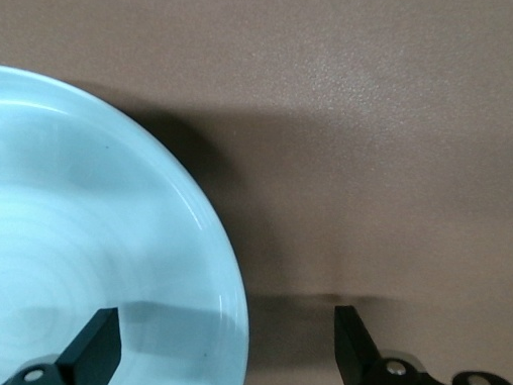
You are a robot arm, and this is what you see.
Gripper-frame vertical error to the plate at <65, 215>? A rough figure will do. Up by 0.05 m.
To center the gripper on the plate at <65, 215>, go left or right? Left.
